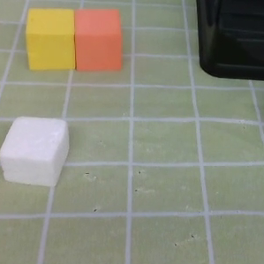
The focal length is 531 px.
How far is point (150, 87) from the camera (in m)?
0.450
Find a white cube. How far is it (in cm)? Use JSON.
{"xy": [34, 149], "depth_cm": 34.1}
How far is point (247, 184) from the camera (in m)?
0.377
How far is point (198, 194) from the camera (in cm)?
36.5
